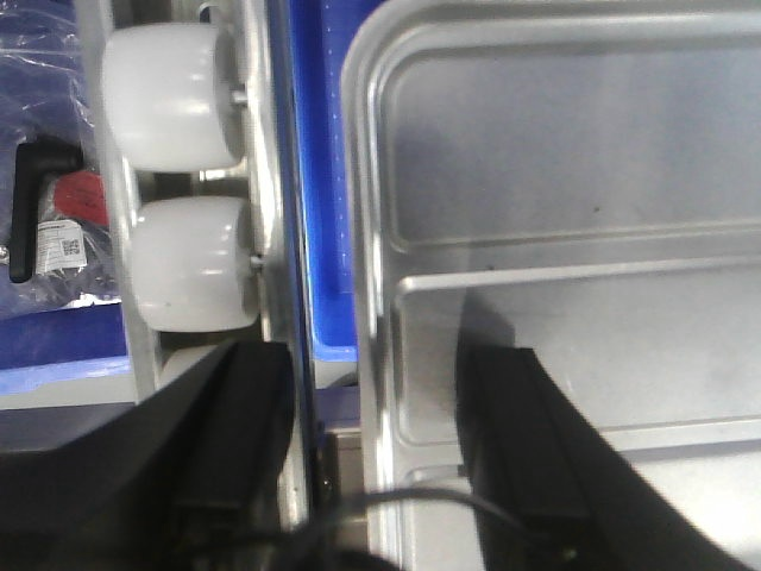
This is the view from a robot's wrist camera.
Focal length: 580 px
grip width for the white roller seen at (x=168, y=80): 26 mm
the white roller seen at (x=168, y=80) distance from viewpoint: 121 mm
